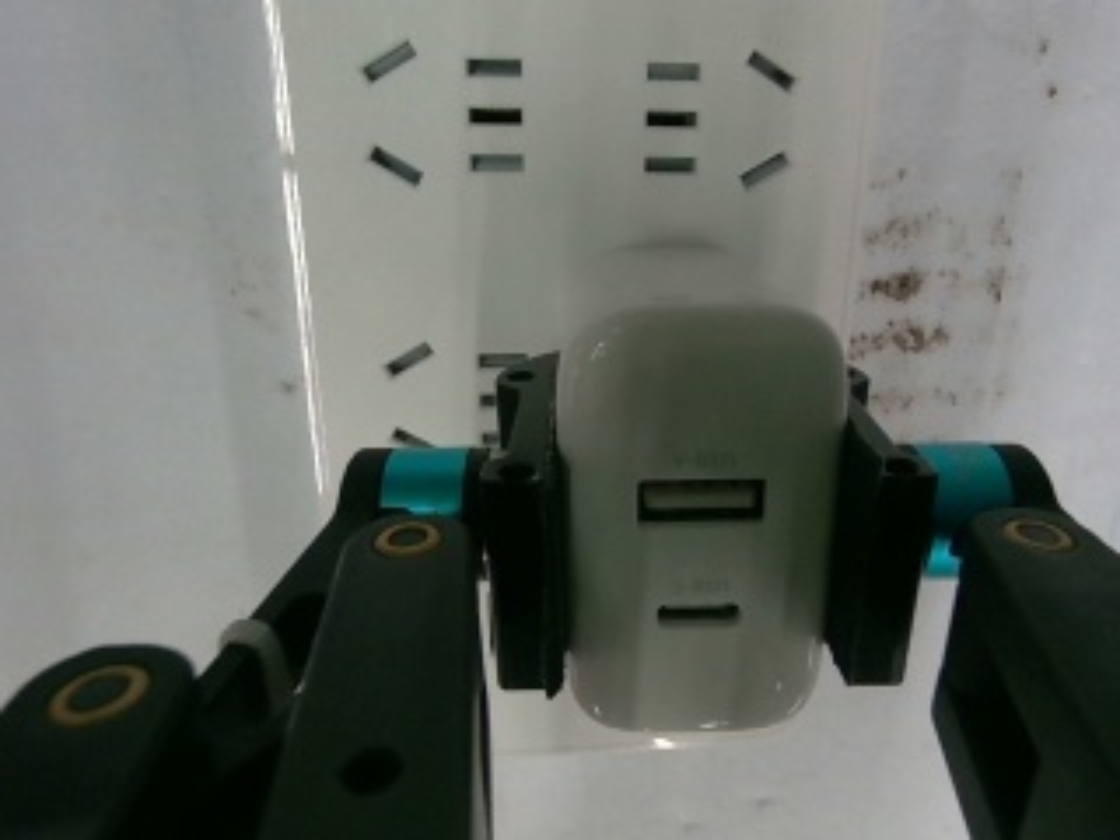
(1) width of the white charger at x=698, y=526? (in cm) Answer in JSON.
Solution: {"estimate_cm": 3.1}
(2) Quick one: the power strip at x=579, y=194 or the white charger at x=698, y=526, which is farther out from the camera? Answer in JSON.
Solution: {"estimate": "power strip"}
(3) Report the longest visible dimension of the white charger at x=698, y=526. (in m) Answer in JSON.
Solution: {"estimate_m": 0.052}
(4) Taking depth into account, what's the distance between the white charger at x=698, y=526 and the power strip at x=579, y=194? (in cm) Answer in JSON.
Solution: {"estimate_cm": 5.5}
